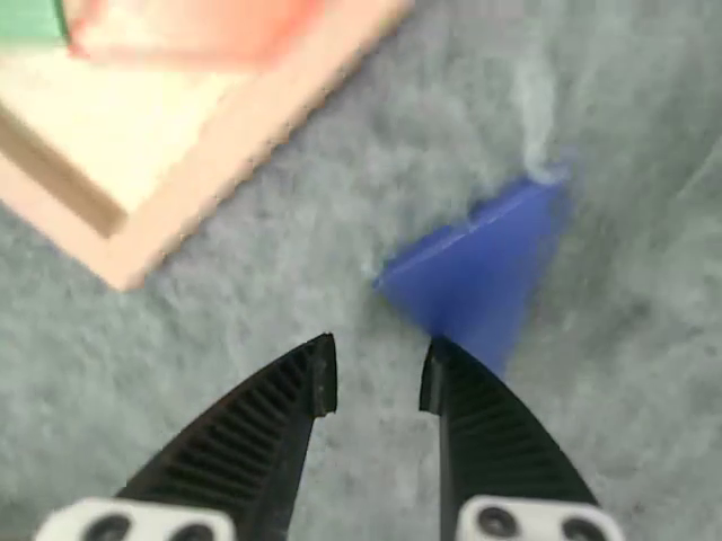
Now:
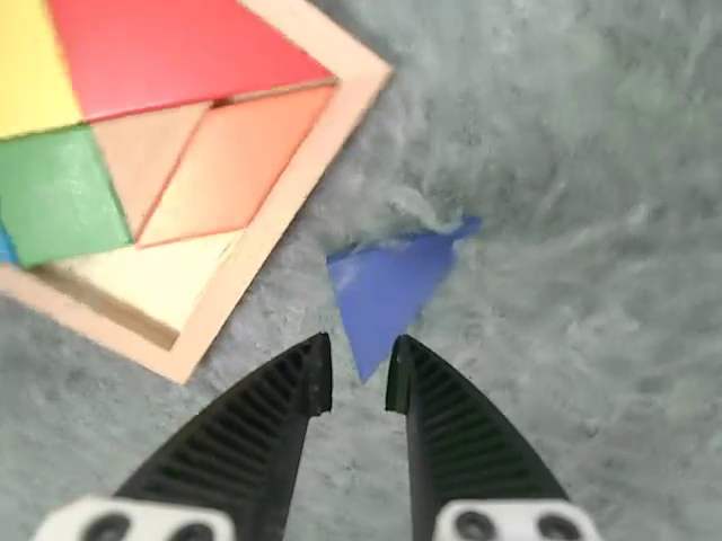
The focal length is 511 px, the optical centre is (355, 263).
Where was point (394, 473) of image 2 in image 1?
[379, 461]
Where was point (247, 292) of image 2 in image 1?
[242, 183]
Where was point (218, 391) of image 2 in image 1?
[170, 309]
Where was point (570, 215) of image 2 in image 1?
out of view
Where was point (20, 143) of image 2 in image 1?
out of view
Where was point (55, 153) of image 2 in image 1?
out of view
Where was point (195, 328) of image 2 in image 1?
[152, 213]
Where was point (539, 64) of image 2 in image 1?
out of view
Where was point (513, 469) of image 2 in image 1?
on the gripper
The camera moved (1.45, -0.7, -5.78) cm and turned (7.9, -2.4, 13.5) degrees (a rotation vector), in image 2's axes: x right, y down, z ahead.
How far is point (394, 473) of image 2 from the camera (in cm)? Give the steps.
In image 1: (379, 461)
Lens distortion: small
Corrected for the turn = (379, 461) rotated by (-7.9, 2.4, -13.5) degrees = (460, 533)
Parallax in x = 460 - 394 = 66 px
Pixels from centre = 460 - 355 = 105 px
Depth = (focal length × move right - pixels from centre × move ahead) / parallax = (511 × 1.45 - 105 × (-5.78)) / 66 = (740.95 - (-606.9)) / 66 = 1347.85 / 66 = 20.4 cm
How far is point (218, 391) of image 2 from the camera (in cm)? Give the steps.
In image 1: (170, 309)
Lens distortion: small
Corrected for the turn = (170, 309) rotated by (-7.9, 2.4, -13.5) degrees = (213, 420)
Parallax in y = 420 - 391 = 29 px
Pixels from centre = 420 - 263 = 157 px
Depth = (focal length × move down - pixels from centre × move ahead) / parallax = (511 × (-0.7) - 157 × (-5.78)) / 29 = (-357.7 - (-907.46)) / 29 = 549.76 / 29 = 19.0 cm
